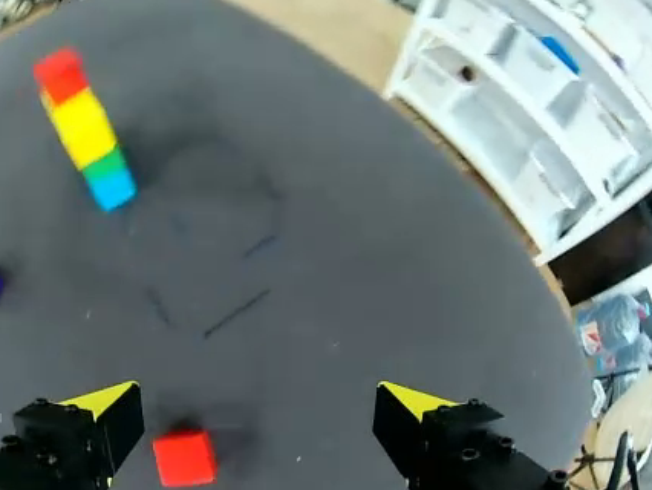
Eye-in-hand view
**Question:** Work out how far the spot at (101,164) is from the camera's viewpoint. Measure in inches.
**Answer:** roughly 7 in

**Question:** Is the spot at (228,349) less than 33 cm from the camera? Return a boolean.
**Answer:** true

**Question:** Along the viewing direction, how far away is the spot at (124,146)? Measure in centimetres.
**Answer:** roughly 26 cm

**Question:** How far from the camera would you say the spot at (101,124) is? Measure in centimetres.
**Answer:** roughly 17 cm

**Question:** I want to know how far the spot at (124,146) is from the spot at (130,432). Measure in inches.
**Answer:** roughly 11 in

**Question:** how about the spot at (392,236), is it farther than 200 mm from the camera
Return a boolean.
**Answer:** true

